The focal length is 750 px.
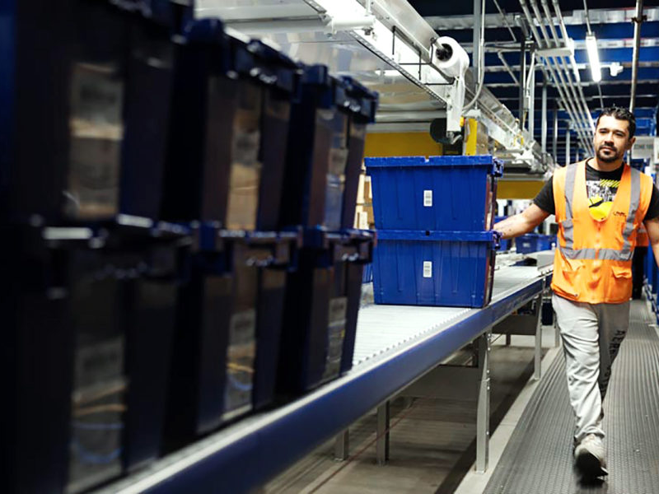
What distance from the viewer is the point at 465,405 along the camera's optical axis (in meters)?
5.89

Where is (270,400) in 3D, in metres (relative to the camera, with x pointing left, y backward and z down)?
(0.12, -1.54, 0.31)

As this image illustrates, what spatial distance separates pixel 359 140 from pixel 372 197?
2.04m

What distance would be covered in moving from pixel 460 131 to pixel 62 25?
5.30m

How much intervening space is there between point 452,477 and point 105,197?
3.58 metres

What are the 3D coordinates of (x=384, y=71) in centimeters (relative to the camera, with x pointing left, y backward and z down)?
(-36, -494, -116)

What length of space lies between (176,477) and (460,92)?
4728mm

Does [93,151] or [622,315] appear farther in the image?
[622,315]

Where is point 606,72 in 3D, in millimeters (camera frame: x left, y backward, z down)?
(-4613, -12477, -2899)

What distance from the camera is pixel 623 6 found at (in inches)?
326

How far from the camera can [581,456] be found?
367 centimetres

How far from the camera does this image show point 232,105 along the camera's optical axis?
1.26 meters

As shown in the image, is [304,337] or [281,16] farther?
[281,16]

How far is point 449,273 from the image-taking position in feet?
12.2

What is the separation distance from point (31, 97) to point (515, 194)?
570 inches

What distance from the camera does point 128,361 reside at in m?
1.06

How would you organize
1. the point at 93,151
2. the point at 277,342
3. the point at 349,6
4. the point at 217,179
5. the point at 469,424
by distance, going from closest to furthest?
the point at 93,151
the point at 217,179
the point at 277,342
the point at 349,6
the point at 469,424

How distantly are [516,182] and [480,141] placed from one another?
821 cm

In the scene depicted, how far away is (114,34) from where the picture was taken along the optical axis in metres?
1.00

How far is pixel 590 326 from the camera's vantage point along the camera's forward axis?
3759 mm

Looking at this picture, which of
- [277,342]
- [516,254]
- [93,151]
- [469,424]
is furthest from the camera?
[516,254]

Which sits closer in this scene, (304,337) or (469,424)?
(304,337)

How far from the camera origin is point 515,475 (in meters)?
3.87
